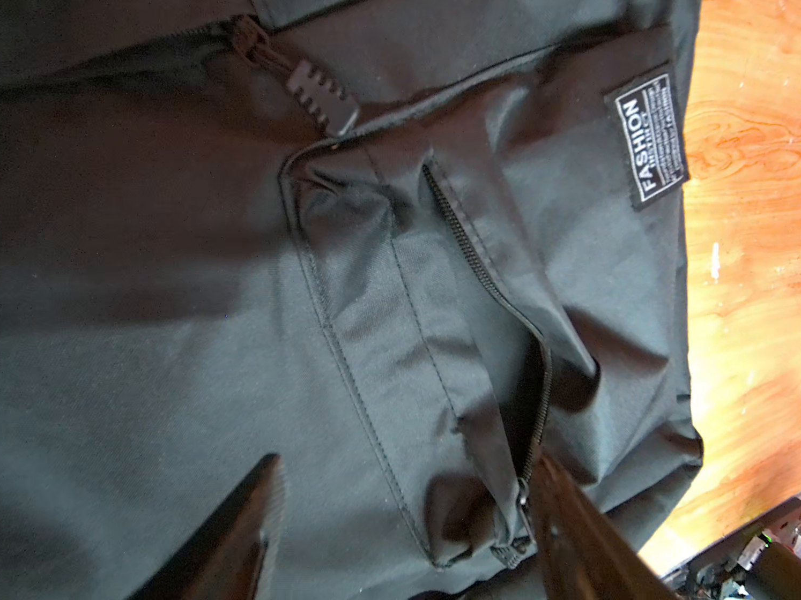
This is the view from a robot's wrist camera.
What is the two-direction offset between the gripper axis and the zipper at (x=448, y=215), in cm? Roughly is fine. Go 2cm to the right and 4cm up.
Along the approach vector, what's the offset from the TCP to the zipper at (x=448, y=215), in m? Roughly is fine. 0.07m ahead.
